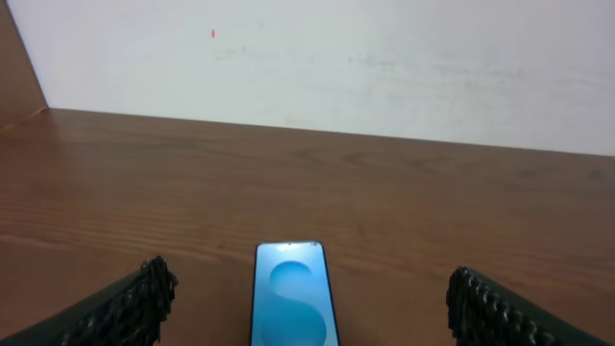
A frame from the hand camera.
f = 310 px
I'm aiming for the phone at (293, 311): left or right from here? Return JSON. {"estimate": "left"}
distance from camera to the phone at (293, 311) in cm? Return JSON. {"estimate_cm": 28.0}
